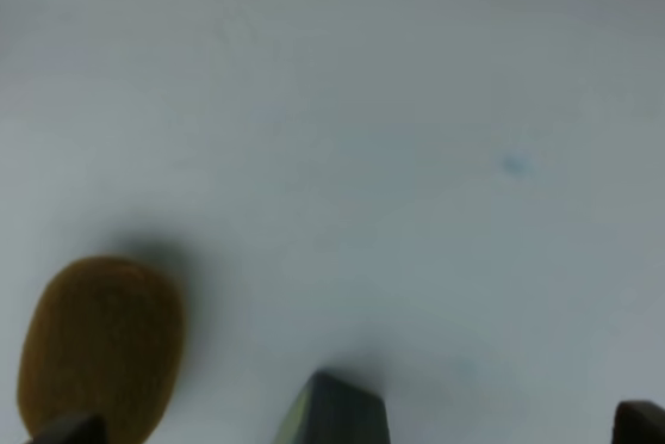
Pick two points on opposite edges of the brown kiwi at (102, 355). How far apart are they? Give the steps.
Real size: about 5.2 cm
Endpoints: (27, 330), (177, 380)
Size in the image = sqrt((177 - 27)^2 + (380 - 330)^2) = 158 px
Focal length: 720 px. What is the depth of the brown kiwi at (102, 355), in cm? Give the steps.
Depth = focal length * real size / size in the image = 720 * 5.2 / 158 = 23.7 cm
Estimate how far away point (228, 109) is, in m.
0.282
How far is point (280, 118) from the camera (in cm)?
28.3
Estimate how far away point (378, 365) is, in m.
0.303
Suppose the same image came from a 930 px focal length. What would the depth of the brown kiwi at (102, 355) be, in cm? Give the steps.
Depth = focal length * real size / size in the image = 930 * 5.2 / 158 = 30.6 cm
